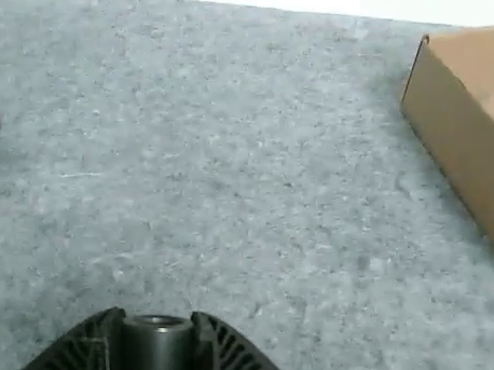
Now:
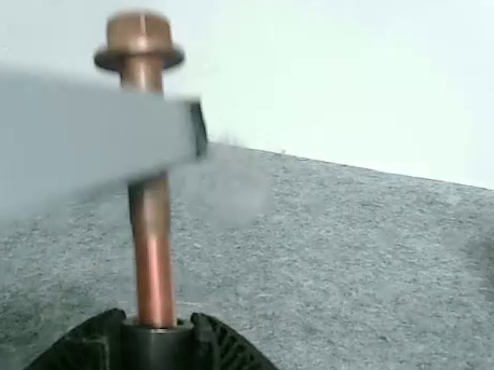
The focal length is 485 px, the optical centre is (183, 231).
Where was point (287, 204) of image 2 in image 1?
[191, 56]
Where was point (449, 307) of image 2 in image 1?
[351, 147]
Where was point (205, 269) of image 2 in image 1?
[107, 136]
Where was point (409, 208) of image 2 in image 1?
[316, 48]
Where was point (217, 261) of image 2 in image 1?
[119, 126]
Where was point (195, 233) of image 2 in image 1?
[94, 98]
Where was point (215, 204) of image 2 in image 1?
[114, 63]
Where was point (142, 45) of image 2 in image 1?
out of view
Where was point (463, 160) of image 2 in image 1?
out of view
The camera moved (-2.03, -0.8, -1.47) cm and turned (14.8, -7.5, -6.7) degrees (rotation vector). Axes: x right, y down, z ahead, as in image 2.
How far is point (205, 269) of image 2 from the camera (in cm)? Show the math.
Match in image 1: (107, 136)
Lens distortion: small
Corrected for the turn = (107, 136) rotated by (-14.8, 7.5, 6.7) degrees = (176, 258)
Disparity in x = 176 - 205 = -29 px
Pixels from centre = 176 - 183 = -7 px
Depth = (focal length × move right - pixels from centre × move ahead) / disparity = (485 × (-2.03) - (-7) × (-1.47)) / (-29) = (-984.55 - 10.29) / (-29) = -994.84 / (-29) = 34.3 cm
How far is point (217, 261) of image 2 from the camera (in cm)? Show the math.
Match in image 1: (119, 126)
Lens distortion: small
Corrected for the turn = (119, 126) rotated by (-14.8, 7.5, 6.7) degrees = (189, 250)
Disparity in x = 189 - 217 = -28 px
Pixels from centre = 189 - 183 = 6 px
Depth = (focal length × move right - pixels from centre × move ahead) / disparity = (485 × (-2.03) - 6 × (-1.47)) / (-28) = (-984.55 - (-8.82)) / (-28) = -975.73 / (-28) = 34.8 cm
